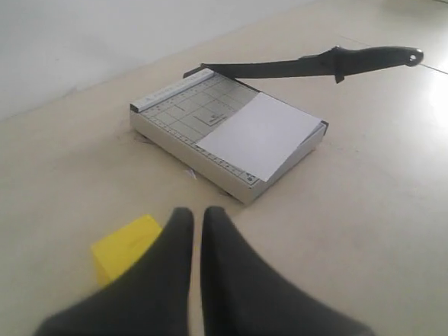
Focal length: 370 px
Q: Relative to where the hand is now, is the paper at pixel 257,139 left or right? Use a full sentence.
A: In this image, the paper at pixel 257,139 sits on the gripper's right.
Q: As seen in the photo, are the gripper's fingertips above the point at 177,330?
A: Yes.
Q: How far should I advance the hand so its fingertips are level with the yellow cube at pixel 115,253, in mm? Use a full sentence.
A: The forward offset of the yellow cube at pixel 115,253 from the gripper's fingertips along the tool axis is 178 millimeters.
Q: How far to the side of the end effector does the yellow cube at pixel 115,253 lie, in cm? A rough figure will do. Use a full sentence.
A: Centering the tool tip on the yellow cube at pixel 115,253 calls for a sideways translation of 8 centimeters left.
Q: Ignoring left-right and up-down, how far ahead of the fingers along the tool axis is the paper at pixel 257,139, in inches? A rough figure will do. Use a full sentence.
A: The remaining forward travel before the fingers are even with the paper at pixel 257,139 is 14 inches.
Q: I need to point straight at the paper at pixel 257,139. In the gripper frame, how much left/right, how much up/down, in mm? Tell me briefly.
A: Move 71 millimeters right and 89 millimeters down.
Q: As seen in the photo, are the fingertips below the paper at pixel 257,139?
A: Yes.
